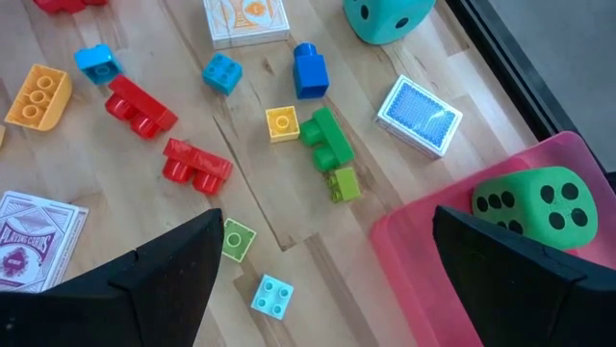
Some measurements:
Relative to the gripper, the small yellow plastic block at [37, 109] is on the left.
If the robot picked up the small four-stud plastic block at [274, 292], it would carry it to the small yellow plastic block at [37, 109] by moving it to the left in the frame.
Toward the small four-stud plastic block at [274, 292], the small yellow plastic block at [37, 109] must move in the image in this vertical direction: down.
